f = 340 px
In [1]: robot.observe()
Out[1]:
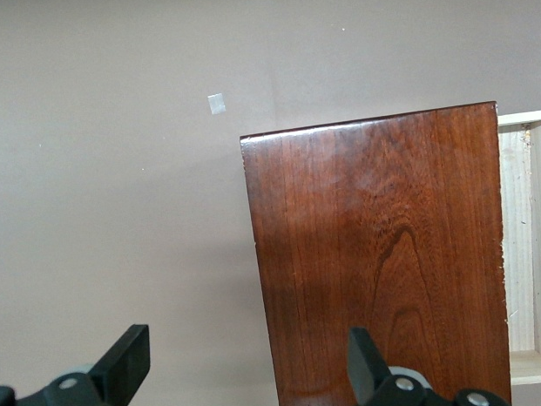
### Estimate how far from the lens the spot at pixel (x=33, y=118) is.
Roughly 573 millimeters from the viewpoint.

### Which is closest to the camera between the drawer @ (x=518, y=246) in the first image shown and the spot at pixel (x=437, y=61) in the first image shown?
The closer one is the drawer @ (x=518, y=246) in the first image shown.

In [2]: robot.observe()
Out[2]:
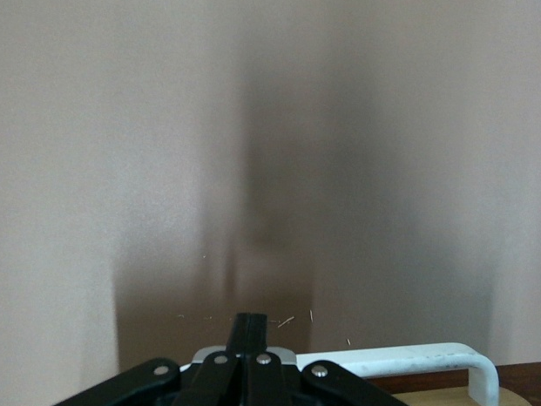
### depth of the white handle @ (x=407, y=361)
165 millimeters, roughly.

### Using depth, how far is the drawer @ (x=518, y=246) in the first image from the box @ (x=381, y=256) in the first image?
Just about 220 millimeters.

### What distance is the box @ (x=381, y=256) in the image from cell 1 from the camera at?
About 355 millimeters.

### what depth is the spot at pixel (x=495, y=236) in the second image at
It's roughly 332 millimeters from the lens.

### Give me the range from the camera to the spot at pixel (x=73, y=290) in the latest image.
That's 276 millimeters.

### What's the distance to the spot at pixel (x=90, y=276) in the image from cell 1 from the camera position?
Roughly 603 millimeters from the viewpoint.

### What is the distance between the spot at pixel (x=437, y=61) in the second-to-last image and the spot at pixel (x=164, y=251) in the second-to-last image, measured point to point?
About 543 millimeters, straight-line.

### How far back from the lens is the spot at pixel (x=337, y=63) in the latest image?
289 millimeters from the camera.

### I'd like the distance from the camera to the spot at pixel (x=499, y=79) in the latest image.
313 millimeters.

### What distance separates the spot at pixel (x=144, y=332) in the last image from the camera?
The depth is 289 millimeters.

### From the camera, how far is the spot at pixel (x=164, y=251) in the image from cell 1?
It's roughly 588 millimeters from the lens.

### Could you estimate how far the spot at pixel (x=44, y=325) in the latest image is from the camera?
Around 275 millimeters.

